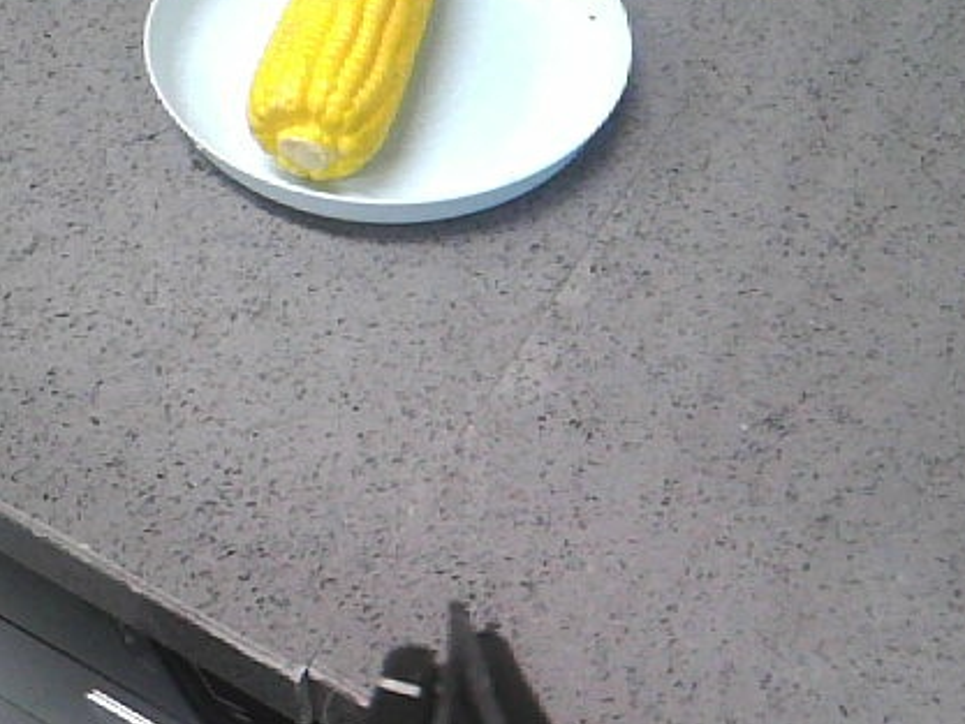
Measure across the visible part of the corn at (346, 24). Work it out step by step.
True size ≈ 5.0 cm
Opposite edges: (288, 2), (420, 53)
Size in the image = sqrt((420 - 288)^2 + (53 - 2)^2) = 142 px
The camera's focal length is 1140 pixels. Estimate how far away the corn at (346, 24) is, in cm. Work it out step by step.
Depth = focal length * true size / size in the image = 1140 * 5.0 / 142 = 40.1 cm
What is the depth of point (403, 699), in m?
0.099
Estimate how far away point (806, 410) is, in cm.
37.1
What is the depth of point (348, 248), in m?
0.402
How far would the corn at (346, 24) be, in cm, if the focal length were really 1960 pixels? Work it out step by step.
Depth = focal length * true size / size in the image = 1960 * 5.0 / 142 = 69.0 cm
